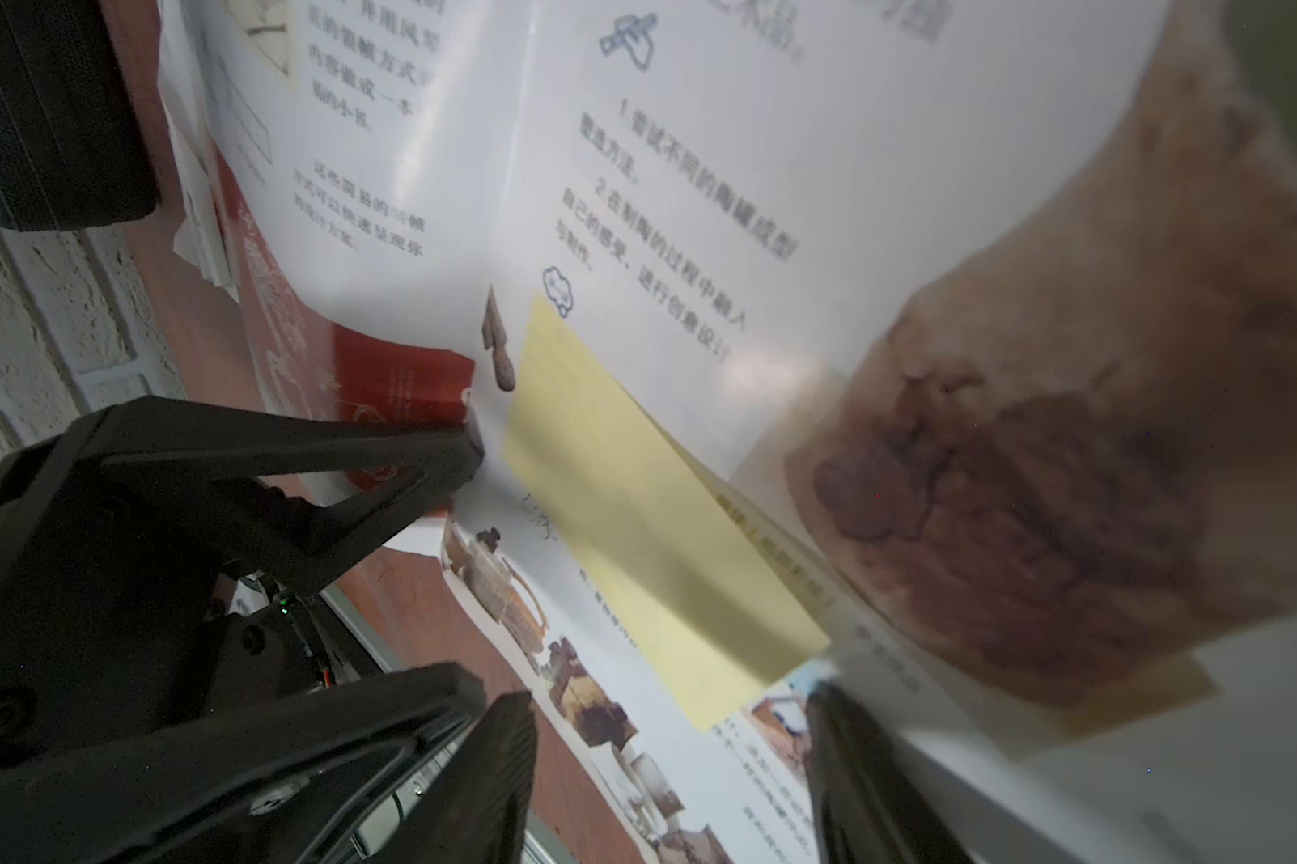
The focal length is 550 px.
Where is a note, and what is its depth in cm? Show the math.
Location: (677, 543)
Opposite edges: (522, 360), (764, 687)
Size in the image = sqrt((764 - 522)^2 + (687 - 360)^2) = 407 px
Actual size: about 7.7 cm
Distance from the camera = focal length * actual size / size in the image = 550 * 7.7 / 407 = 10.4 cm
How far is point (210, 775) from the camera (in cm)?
8.4
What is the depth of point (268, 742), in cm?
8.9
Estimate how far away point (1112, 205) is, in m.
0.050
